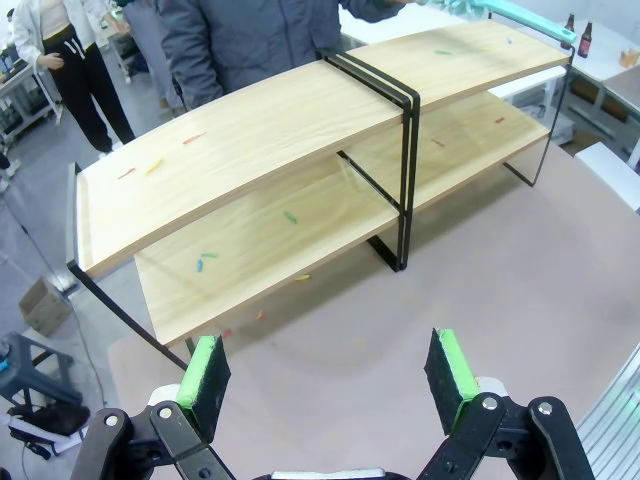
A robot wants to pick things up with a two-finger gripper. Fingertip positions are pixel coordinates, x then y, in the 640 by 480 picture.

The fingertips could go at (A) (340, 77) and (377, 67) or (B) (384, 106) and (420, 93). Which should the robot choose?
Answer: A

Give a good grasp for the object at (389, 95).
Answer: [[343, 85], [391, 70]]

